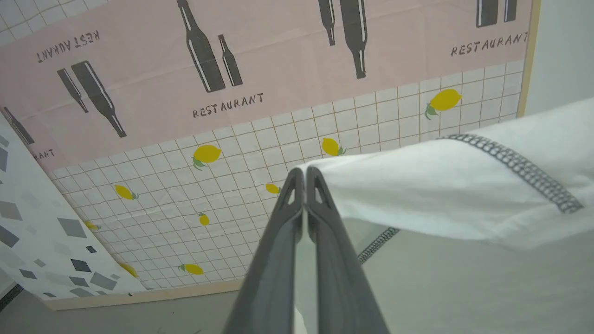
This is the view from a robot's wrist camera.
**Is the backdrop panel seen at (260,152) set back farther from the camera than the point at (183,240)?**
No

**So how far away from us is the point at (517,52) in this picture (m)?**
0.47 metres

**Distance of the point at (270,78) from the lens (m)?**
0.50 metres

**Compute the depth of the point at (278,81) in camera coordinates. I need it in m.**
0.51 metres

